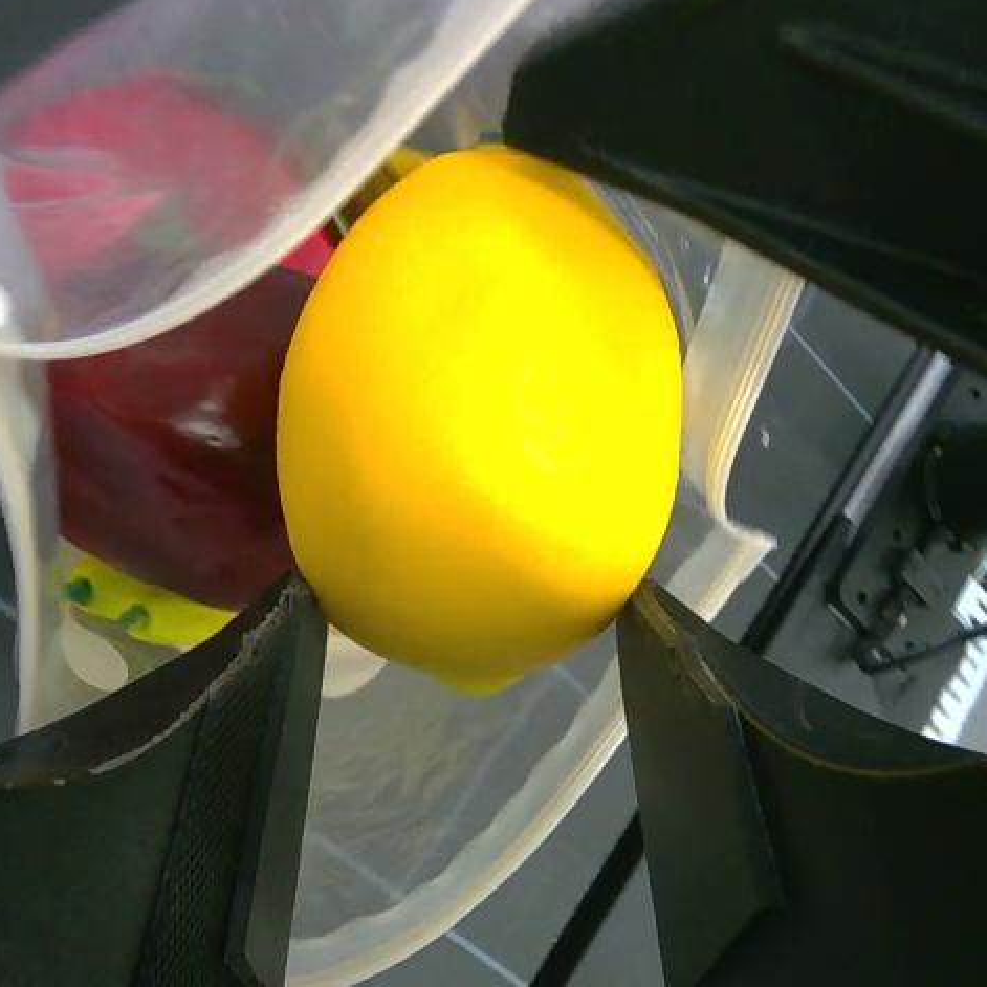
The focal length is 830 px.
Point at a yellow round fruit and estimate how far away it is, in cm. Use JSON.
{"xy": [478, 430], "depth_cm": 11.7}
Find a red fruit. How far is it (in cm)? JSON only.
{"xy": [166, 420], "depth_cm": 15.2}
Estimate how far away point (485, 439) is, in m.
0.117
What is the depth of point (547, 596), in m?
0.123
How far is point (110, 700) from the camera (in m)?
0.086
